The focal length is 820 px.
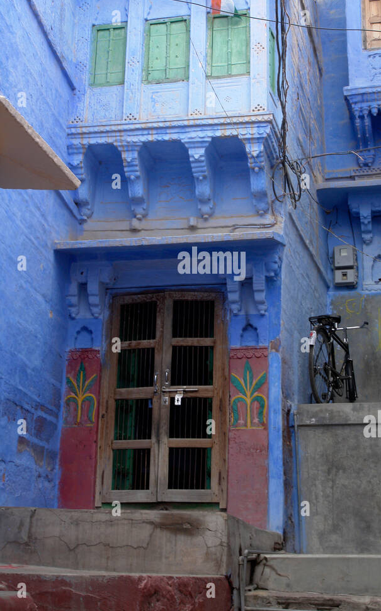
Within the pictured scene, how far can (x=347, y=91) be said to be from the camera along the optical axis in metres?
13.3

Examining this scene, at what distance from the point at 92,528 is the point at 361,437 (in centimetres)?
415

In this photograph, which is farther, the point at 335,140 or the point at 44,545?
the point at 335,140

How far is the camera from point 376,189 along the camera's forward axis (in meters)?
13.5

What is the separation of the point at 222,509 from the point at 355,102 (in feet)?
23.8

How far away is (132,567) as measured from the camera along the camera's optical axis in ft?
22.0

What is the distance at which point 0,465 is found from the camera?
8139mm

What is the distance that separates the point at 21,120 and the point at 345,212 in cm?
876

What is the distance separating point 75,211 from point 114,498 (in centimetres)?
362

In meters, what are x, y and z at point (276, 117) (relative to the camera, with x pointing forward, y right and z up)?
(10.45, 1.11, 2.42)

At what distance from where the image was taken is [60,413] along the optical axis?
1000 centimetres

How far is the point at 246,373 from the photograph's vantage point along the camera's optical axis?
384 inches

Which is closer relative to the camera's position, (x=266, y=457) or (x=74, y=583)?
(x=74, y=583)

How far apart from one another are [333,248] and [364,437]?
476cm

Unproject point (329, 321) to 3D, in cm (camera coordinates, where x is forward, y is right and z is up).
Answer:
(1151, 196, -22)

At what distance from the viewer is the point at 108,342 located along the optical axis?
34.1ft

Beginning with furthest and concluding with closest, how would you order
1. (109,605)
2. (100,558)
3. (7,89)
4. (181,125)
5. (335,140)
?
1. (335,140)
2. (181,125)
3. (7,89)
4. (100,558)
5. (109,605)

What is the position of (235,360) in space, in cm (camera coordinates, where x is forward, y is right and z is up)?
(984, 55, -67)

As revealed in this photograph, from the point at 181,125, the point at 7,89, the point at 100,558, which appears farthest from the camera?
the point at 181,125

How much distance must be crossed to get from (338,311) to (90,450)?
5.38 m

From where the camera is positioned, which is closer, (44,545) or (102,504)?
(44,545)

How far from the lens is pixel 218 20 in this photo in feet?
34.6

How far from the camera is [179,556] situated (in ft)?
22.0
